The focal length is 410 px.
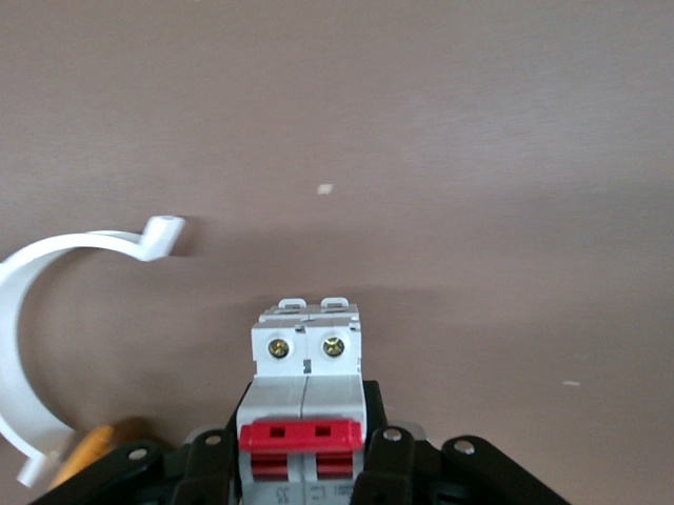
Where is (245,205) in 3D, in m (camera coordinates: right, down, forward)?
(-0.045, -0.023, 0.197)

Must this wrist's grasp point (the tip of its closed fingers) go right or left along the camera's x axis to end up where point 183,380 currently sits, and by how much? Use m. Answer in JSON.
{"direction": "left", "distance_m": 0.069}

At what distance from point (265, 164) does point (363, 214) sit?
0.052 m

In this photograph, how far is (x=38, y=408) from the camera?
0.690ft

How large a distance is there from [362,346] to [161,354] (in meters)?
0.103

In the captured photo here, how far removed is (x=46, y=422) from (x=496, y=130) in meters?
0.269

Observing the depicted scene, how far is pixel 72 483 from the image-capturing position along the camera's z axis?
97 millimetres

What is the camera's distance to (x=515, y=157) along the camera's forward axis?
0.192 meters

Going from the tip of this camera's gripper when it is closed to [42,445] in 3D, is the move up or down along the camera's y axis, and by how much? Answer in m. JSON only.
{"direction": "down", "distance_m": 0.036}

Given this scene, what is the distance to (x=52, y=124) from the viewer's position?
194 mm

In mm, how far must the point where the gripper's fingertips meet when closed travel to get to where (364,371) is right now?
50

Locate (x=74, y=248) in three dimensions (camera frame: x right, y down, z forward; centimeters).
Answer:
(-13.2, -0.3, 20.2)

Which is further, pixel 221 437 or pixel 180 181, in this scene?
pixel 180 181

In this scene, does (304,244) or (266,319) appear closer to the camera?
(266,319)

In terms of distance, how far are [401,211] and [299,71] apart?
0.267 feet

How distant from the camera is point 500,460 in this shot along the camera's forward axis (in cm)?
10.2

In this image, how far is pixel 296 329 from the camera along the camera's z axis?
0.137 meters

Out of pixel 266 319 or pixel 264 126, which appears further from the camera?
pixel 264 126

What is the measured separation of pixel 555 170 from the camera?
0.631 ft

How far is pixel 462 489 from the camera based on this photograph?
0.330 ft

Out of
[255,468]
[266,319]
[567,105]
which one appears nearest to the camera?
[255,468]

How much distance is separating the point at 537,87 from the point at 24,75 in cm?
24.1

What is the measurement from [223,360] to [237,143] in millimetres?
108

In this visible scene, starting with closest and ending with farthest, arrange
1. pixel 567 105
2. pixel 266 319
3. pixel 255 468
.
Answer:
pixel 255 468 < pixel 266 319 < pixel 567 105

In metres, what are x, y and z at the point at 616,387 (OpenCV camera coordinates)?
(0.141, 0.068, 0.205)

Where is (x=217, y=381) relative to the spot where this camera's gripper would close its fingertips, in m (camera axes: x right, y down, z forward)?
(-0.052, 0.005, 0.044)

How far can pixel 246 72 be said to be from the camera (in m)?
0.189
